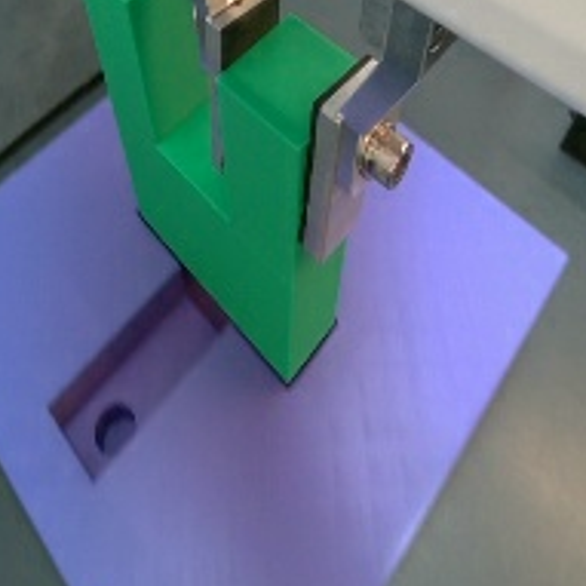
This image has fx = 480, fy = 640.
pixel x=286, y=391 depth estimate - 20 cm
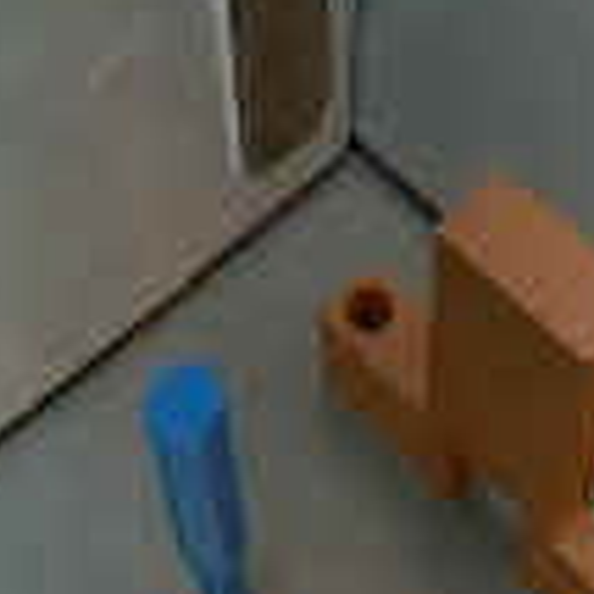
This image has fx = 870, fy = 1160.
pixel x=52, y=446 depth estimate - 36 cm
